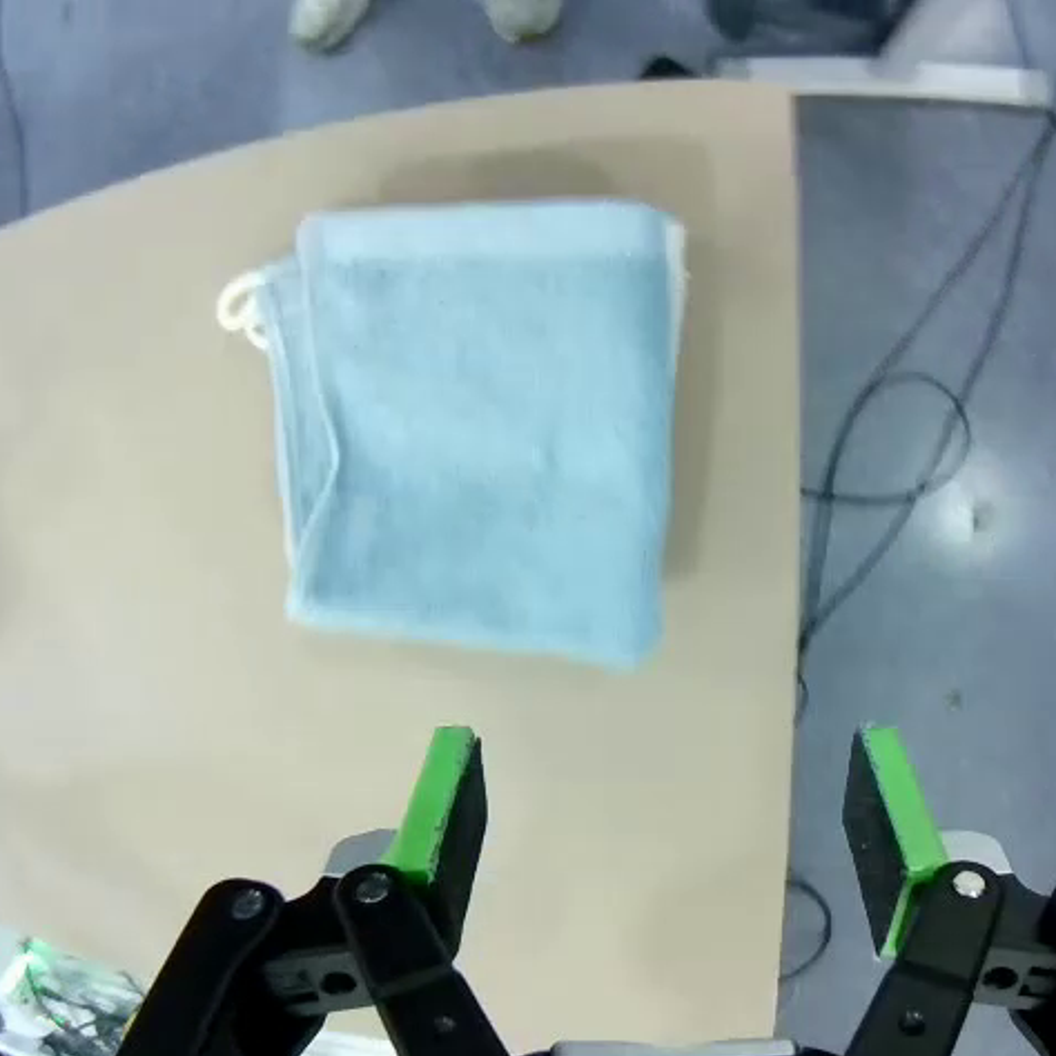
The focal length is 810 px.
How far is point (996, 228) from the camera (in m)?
1.100
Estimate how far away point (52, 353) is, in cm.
37.5
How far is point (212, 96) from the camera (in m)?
1.132
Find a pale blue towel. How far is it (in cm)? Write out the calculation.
Position in the image: (484, 426)
Edge pixels: (468, 203), (468, 647)
Span in the image = 647 - 203 = 444 px
Real span ≈ 17.9 cm
Distance = focal length × real span / span in the image = 810 × 17.9 / 444 = 32.7 cm
